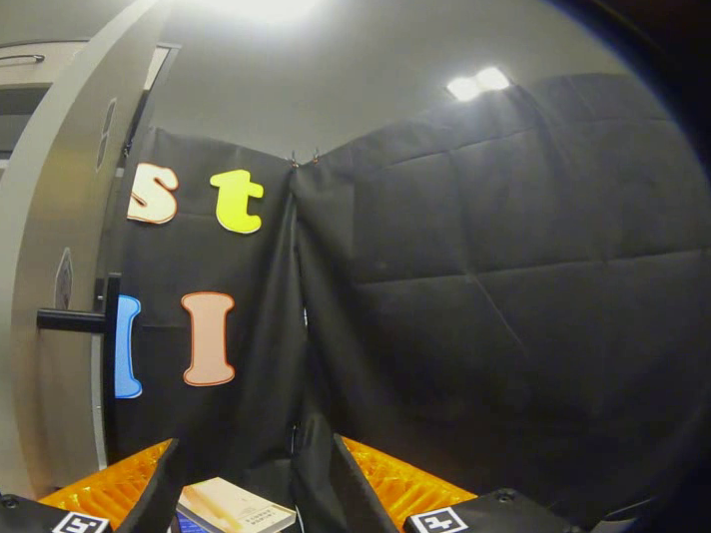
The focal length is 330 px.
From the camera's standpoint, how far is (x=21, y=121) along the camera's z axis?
0.237 meters

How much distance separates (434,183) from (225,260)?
66.8 cm

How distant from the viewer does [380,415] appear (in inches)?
28.34

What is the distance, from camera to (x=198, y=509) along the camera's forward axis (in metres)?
0.429

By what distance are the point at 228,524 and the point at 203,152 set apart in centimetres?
123.1

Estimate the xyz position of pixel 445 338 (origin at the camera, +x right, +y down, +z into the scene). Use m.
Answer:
(0.199, 0.162, 0.643)

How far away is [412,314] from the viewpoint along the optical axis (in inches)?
28.04

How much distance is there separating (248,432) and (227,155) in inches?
42.95

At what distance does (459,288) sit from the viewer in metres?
0.655

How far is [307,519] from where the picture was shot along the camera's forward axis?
2.391 feet

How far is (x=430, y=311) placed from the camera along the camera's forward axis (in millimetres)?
685

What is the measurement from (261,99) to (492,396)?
136.5 centimetres

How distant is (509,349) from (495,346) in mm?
31

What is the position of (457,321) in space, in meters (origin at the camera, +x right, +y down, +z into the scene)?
(0.220, 0.120, 0.637)

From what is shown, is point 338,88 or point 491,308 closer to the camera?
point 491,308

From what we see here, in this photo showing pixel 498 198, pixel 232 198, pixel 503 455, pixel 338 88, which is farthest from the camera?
pixel 338 88

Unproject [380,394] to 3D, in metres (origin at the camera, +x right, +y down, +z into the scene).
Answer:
(0.081, 0.353, 0.740)

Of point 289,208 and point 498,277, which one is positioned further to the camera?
point 289,208

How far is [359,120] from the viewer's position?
121.4 centimetres

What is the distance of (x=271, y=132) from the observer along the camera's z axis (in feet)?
3.795

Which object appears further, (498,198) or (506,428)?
(498,198)

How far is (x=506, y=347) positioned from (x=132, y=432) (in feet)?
3.097

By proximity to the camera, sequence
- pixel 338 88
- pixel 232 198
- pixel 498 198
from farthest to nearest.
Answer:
pixel 338 88 → pixel 232 198 → pixel 498 198
